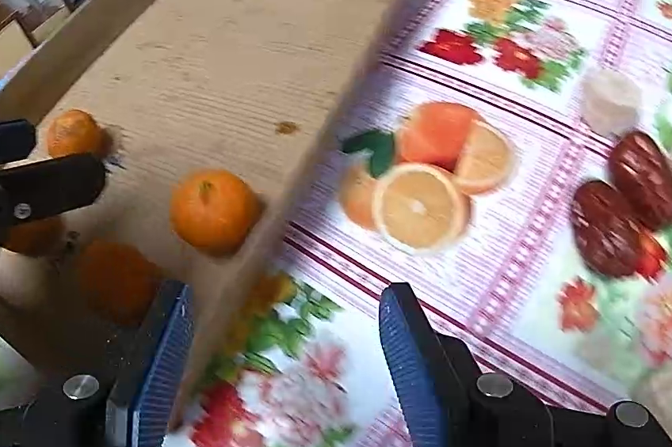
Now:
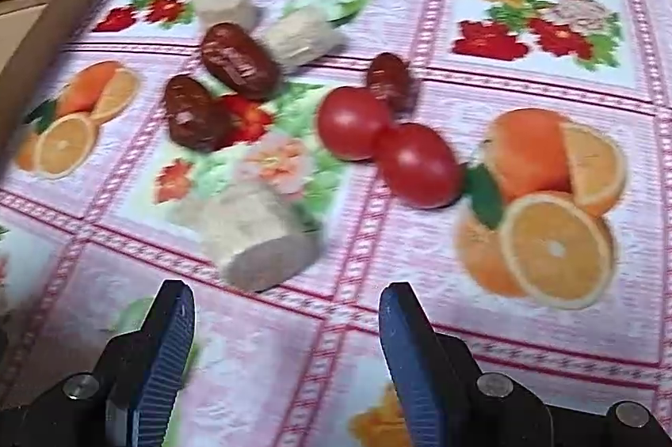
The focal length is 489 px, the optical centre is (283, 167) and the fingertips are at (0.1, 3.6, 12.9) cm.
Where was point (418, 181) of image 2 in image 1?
out of view
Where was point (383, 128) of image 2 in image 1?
out of view
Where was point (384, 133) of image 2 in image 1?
out of view
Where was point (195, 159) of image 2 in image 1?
[596, 283]
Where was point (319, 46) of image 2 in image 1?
out of view
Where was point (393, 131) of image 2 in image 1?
out of view
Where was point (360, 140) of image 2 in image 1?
out of view
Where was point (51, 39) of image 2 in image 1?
[373, 45]
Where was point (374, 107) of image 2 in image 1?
out of view
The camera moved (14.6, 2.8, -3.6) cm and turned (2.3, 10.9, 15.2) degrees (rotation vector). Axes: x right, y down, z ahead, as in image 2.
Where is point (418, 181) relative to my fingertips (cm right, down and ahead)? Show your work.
In image 1: out of view, so can't triangulate
Depth ≈ 16.7 cm
Right of the camera ≈ 4.8 cm
Down from the camera ≈ 0.5 cm
From the fingertips = (right, down, depth) − fingertips = (4.8, 0.5, 16.7) − (0.1, 3.6, 12.9) = (4.7, -3.1, 3.8) cm
Between the fingers? no
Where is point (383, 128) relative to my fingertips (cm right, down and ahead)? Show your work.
In image 1: out of view, so can't triangulate
Depth ≈ 18.3 cm
Right of the camera = (x − centre x) × depth / focal length = (383 − 283) × 18.3 / 489 = 3.7 cm
Down from the camera = (y − centre y) × depth / focal length = (128 − 167) × 18.3 / 489 = -1.5 cm
From the fingertips = (right, down, depth) − fingertips = (3.7, -1.5, 18.3) − (0.1, 3.6, 12.9) = (3.6, -5.1, 5.4) cm
Between the fingers? no
